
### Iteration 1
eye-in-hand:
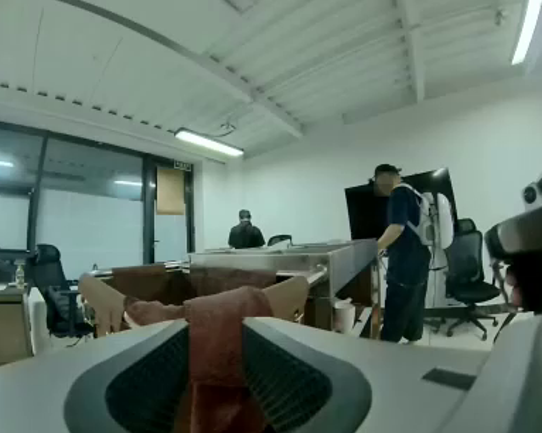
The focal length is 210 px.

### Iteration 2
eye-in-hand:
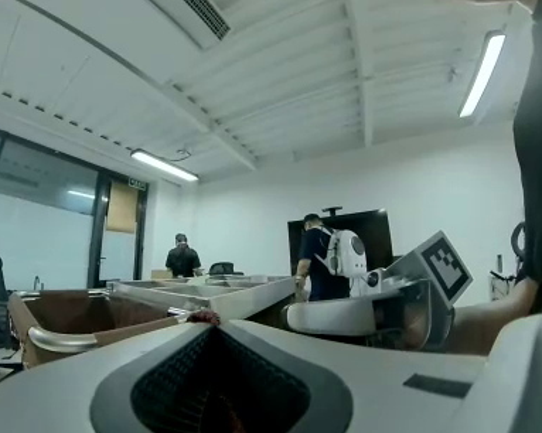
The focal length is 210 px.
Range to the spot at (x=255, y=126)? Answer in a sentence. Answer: From the lens, the spot at (x=255, y=126) is about 3.0 meters away.
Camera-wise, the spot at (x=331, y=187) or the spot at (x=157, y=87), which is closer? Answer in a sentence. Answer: Checking the spot at (x=331, y=187) against the spot at (x=157, y=87), the one with less depth is the spot at (x=157, y=87).
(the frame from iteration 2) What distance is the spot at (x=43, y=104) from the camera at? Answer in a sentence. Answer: The camera is separated from the spot at (x=43, y=104) by 1.5 meters.
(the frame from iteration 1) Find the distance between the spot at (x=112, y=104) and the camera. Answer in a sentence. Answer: Measured from the camera, the spot at (x=112, y=104) is 2.2 meters away.
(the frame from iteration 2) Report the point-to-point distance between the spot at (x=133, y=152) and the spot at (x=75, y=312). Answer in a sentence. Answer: The 3D distance between the spot at (x=133, y=152) and the spot at (x=75, y=312) comes to 2.4 meters.
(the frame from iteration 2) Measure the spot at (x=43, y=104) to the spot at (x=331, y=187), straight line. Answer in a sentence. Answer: The spot at (x=43, y=104) and the spot at (x=331, y=187) are 4.4 meters apart.
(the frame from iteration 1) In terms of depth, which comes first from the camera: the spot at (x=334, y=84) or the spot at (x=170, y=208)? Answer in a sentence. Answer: Between the spot at (x=334, y=84) and the spot at (x=170, y=208), the one that comes first in depth is the spot at (x=334, y=84).
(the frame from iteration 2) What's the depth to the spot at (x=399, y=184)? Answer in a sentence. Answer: Relative to the camera, the spot at (x=399, y=184) sits at a depth of 3.2 meters.
